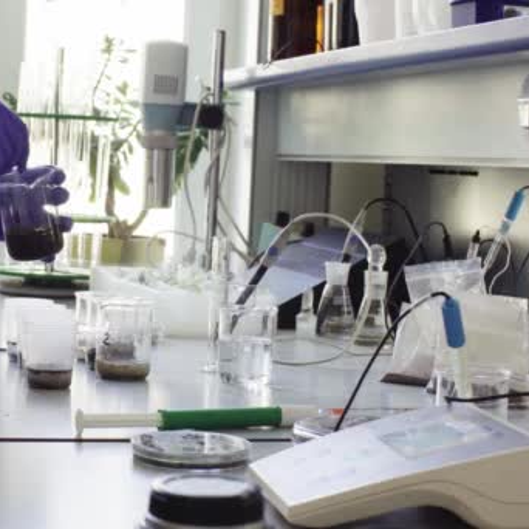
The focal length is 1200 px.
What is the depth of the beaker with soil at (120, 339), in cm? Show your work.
Endpoints: (123, 298), (123, 380)
True size ≈ 10.7 cm
Size in the image = 380 - 298 = 82 px
Distance from the camera = focal length * true size / size in the image = 1200 * 10.7 / 82 = 156.6 cm
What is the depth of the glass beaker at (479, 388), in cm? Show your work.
Endpoints: (434, 384), (510, 389)
True size ≈ 8.8 cm
Size in the image = sqrt((510 - 434)^2 + (389 - 384)^2) = 76 px
Distance from the camera = focal length * true size / size in the image = 1200 * 8.8 / 76 = 138.9 cm
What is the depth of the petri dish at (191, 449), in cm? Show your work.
Endpoints: (132, 449), (251, 449)
True size ≈ 11.0 cm
Size in the image = 251 - 132 = 119 px
Distance from the camera = focal length * true size / size in the image = 1200 * 11.0 / 119 = 110.9 cm
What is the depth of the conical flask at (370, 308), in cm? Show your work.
Endpoints: (382, 270), (367, 346)
True size ≈ 12.3 cm
Size in the image = sqrt((382 - 367)^2 + (346 - 270)^2) = 77 px
Distance from the camera = focal length * true size / size in the image = 1200 * 12.3 / 77 = 191.7 cm
